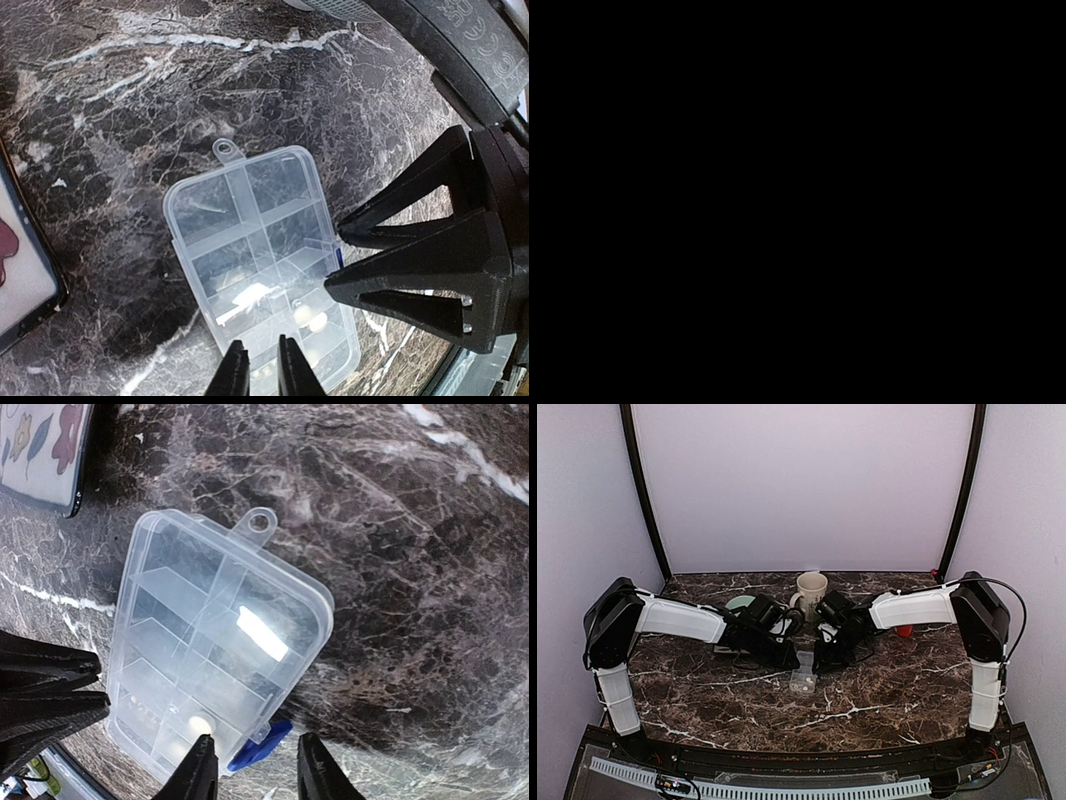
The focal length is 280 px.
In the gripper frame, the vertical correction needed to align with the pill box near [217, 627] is 35 mm up.
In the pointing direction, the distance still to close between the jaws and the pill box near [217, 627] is 25 mm.
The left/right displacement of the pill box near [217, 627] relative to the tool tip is 15 mm to the left.
